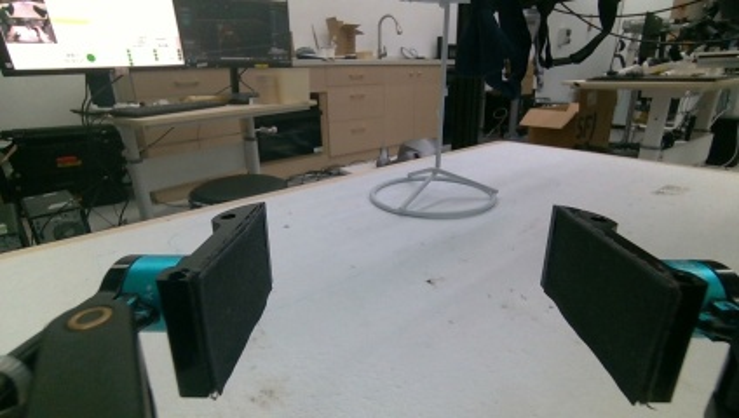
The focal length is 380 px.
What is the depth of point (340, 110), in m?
3.038
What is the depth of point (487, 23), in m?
0.316
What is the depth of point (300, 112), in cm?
285.7
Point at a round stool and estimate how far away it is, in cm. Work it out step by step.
Position in the image: (239, 187)
Edges: (188, 196), (280, 178)
Apparent size = √((280 - 188)² + (196 - 178)²) = 94 px
Real size ≈ 29.9 cm
Distance = focal length × real size / apparent size = 380 × 29.9 / 94 = 120.9 cm
